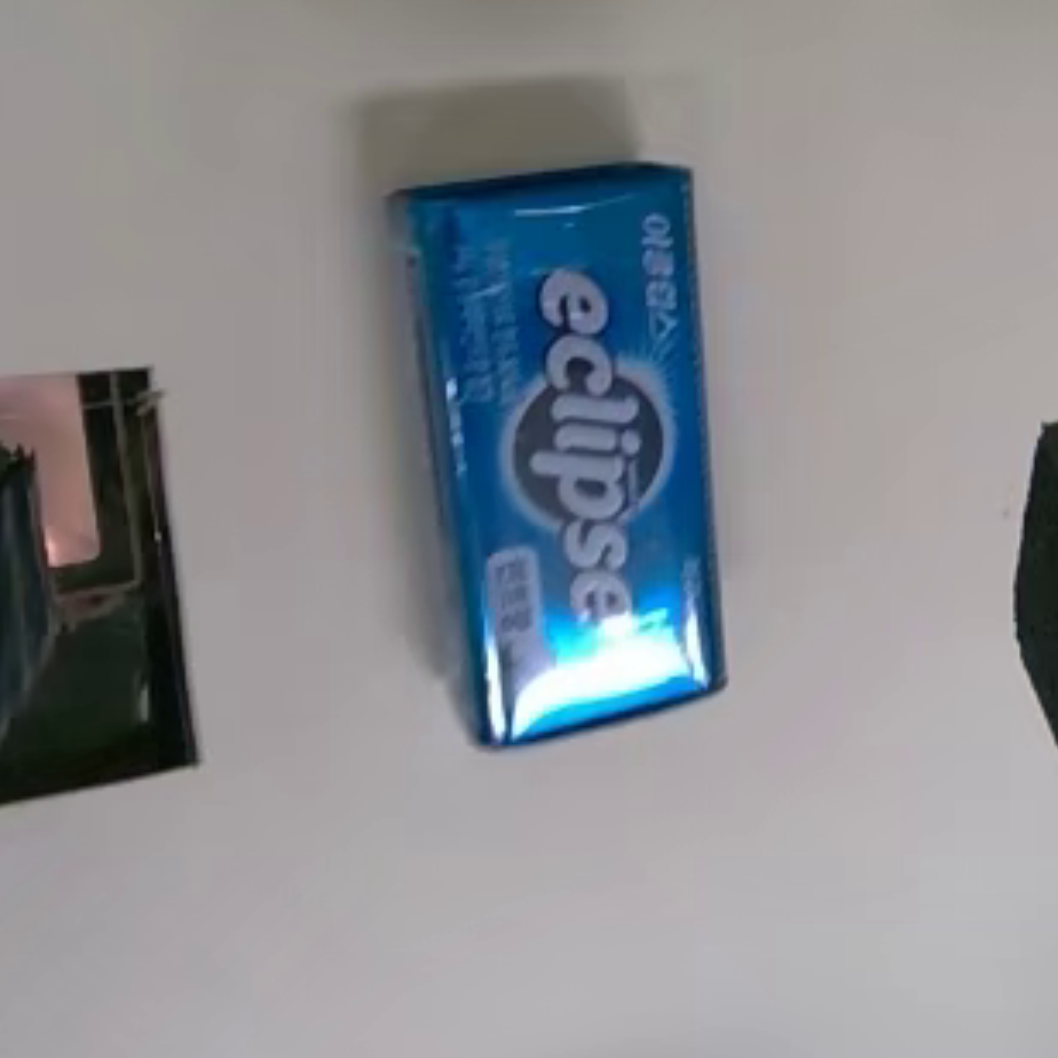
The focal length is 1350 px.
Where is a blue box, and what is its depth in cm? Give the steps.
Position in the image: (551, 276)
Opposite edges: (540, 177), (606, 719)
Apparent size = √((606 − 540)² + (719 − 177)²) = 546 px
Physical size ≈ 7.4 cm
Depth = focal length × physical size / apparent size = 1350 × 7.4 / 546 = 18.3 cm
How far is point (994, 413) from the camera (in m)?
0.22
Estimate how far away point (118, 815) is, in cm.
18.3
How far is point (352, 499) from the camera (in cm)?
18.6
